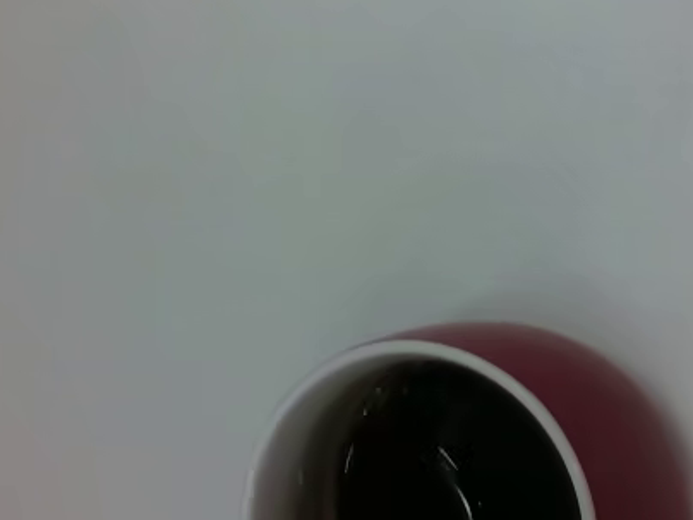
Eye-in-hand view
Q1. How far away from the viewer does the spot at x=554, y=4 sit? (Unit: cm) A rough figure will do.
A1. roughly 31 cm

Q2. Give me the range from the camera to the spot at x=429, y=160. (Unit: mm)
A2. roughly 322 mm

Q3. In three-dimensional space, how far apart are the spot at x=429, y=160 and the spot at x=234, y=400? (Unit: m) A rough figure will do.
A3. roughly 0.10 m

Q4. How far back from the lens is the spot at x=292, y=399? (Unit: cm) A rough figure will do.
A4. roughly 24 cm

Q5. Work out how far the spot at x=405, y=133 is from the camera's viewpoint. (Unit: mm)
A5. roughly 326 mm

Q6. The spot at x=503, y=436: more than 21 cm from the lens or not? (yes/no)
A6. yes

